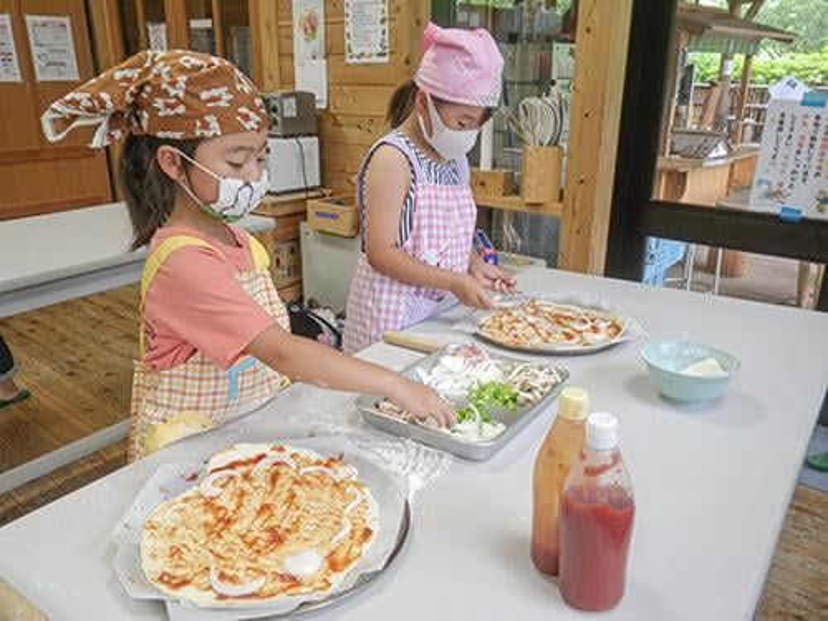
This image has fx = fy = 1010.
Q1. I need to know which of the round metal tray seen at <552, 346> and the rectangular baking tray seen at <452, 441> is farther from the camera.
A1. round metal tray

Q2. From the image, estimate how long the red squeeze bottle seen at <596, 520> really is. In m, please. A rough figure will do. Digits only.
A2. 0.2

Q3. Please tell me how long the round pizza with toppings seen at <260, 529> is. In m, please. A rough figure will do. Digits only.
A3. 0.3

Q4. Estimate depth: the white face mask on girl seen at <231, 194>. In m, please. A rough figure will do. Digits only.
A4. 1.5

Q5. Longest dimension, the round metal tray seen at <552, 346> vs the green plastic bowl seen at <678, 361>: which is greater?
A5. round metal tray

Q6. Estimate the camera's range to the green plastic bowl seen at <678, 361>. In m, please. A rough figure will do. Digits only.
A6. 1.6

